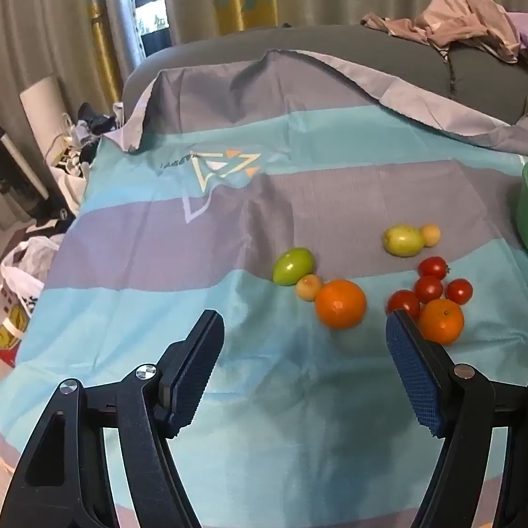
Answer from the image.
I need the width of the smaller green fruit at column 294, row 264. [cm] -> Approximately 3.0 centimeters
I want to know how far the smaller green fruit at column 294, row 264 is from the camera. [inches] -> Approximately 11.2 inches
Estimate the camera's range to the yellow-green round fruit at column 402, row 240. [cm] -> Approximately 30.0 centimeters
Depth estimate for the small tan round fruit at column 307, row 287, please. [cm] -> Approximately 27.3 centimeters
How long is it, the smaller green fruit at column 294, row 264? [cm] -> Approximately 4.7 centimeters
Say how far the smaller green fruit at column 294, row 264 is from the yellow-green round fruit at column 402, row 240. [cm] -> Approximately 11.7 centimeters
